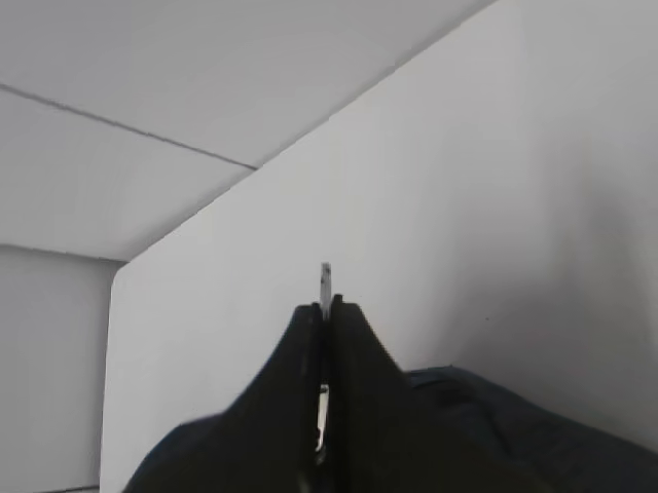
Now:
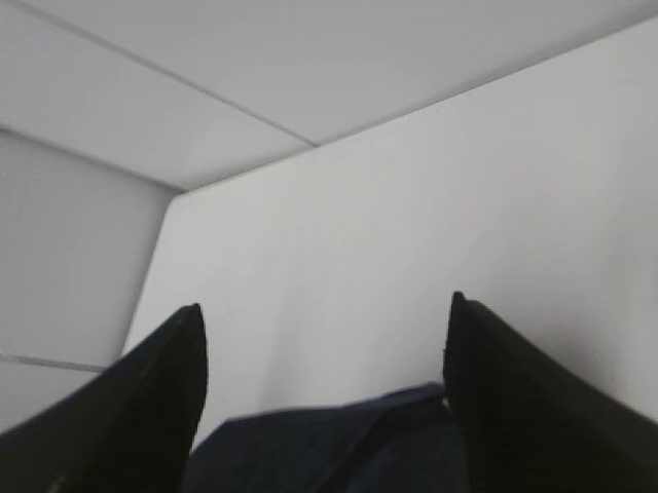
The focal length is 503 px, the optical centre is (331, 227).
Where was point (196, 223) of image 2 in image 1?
[145, 289]
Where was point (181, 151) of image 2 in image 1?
[114, 212]
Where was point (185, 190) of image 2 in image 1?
[126, 261]
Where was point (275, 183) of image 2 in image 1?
[220, 220]
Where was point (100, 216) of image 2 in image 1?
[36, 309]
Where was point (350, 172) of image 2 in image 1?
[296, 181]
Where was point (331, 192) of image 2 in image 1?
[282, 207]
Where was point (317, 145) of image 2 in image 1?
[255, 168]
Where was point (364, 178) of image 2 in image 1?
[312, 182]
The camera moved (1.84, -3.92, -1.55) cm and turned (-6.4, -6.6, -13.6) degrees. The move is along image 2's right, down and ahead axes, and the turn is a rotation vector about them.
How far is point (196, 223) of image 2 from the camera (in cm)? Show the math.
Match in image 1: (145, 289)
Lens distortion: small
Corrected for the turn = (145, 289) rotated by (6.4, 6.6, 13.6) degrees = (206, 195)
Shift in y = 195 - 223 = -28 px
Pixels from centre = 195 - 227 = -32 px
Depth = (focal length * move down - pixels from centre * move ahead) / shift = (503 * (-3.92) - (-32) * (-1.55)) / (-28) = (-1971.76 - 49.6) / (-28) = -2021.36 / (-28) = 72.2 cm
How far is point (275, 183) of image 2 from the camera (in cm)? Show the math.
Match in image 1: (220, 220)
Lens distortion: small
Corrected for the turn = (220, 220) rotated by (6.4, 6.6, 13.6) degrees = (290, 146)
Shift in y = 146 - 183 = -37 px
Pixels from centre = 146 - 227 = -81 px
Depth = (focal length * move down - pixels from centre * move ahead) / shift = (503 * (-3.92) - (-81) * (-1.55)) / (-37) = (-1971.76 - 125.55) / (-37) = -2097.31 / (-37) = 56.7 cm
